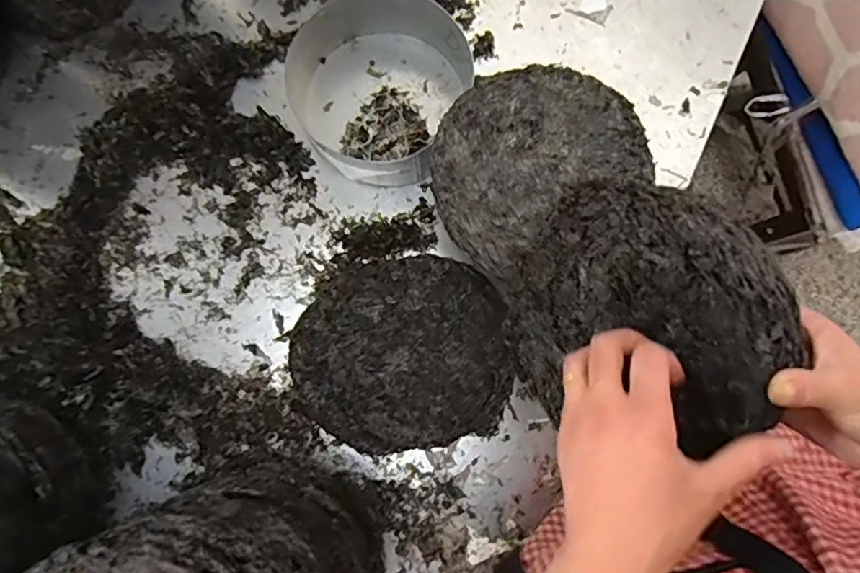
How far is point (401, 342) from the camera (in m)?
0.59
